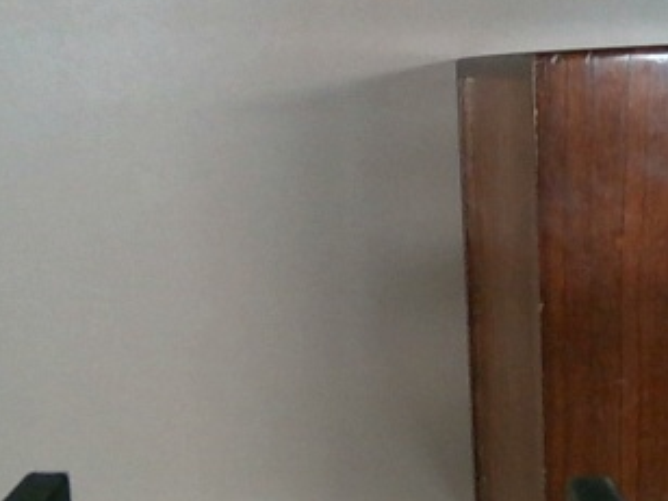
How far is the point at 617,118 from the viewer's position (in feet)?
1.193

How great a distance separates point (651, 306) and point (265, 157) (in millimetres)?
290

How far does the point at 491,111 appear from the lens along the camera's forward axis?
0.461 metres

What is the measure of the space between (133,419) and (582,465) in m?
0.340

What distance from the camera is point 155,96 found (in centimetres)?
56.9

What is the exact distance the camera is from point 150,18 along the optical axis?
0.559 m

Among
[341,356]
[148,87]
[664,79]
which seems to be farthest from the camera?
[341,356]

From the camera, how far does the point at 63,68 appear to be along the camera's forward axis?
56.5cm

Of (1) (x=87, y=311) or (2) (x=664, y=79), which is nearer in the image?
(2) (x=664, y=79)

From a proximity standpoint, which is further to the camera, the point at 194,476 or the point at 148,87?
the point at 194,476

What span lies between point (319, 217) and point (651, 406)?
0.885ft

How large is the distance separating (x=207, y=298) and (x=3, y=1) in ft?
0.790

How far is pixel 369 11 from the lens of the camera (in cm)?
55.9

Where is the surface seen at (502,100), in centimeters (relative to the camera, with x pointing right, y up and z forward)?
(8.8, 7.8, 43.1)

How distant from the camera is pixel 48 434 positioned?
617mm

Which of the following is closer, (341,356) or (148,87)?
(148,87)

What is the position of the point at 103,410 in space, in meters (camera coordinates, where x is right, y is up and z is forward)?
(-0.164, -0.114, 0.614)

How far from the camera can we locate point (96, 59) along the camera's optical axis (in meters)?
0.564

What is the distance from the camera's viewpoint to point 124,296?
59.7 centimetres

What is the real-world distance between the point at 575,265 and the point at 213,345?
1.002 ft

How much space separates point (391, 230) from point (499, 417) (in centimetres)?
15.5

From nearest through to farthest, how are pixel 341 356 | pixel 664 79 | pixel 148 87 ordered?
pixel 664 79
pixel 148 87
pixel 341 356

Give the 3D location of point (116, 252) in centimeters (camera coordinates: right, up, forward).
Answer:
(-15.0, -0.1, 59.1)
